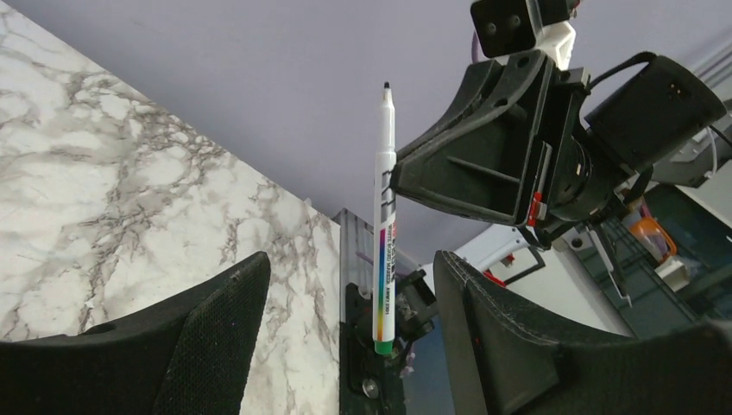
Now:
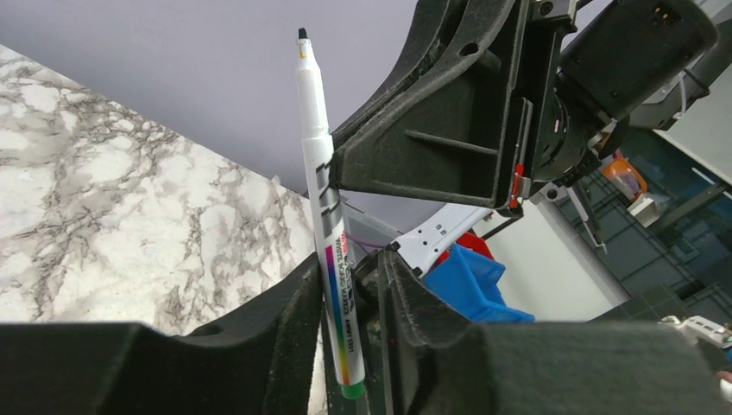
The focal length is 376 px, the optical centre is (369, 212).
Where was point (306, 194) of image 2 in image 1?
[335, 219]
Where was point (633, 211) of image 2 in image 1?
[661, 273]
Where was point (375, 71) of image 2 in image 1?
[414, 109]
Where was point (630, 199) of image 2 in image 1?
[658, 260]
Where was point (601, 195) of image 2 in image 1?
[627, 253]
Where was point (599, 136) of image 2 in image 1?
[625, 184]
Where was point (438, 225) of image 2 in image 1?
[462, 258]
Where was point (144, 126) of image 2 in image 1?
[197, 140]
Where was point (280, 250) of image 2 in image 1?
[306, 267]
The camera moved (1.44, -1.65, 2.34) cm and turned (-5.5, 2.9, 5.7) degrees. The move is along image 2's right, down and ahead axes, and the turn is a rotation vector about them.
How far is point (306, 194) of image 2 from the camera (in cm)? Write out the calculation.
In image 1: (335, 219)
Lens distortion: small
Without the rotation = (335, 219) rotated by (5.5, -2.9, -5.7) degrees = (315, 187)
Shift in x = 315 - 306 = 9 px, too small to triangulate
Estimated depth ≈ 78.1 cm
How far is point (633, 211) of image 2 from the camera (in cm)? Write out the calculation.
In image 1: (661, 273)
Lens distortion: small
Without the rotation = (661, 273) rotated by (5.5, -2.9, -5.7) degrees = (632, 208)
Shift in y = 208 - 211 = -3 px, too small to triangulate
Estimated depth ≈ 225.7 cm
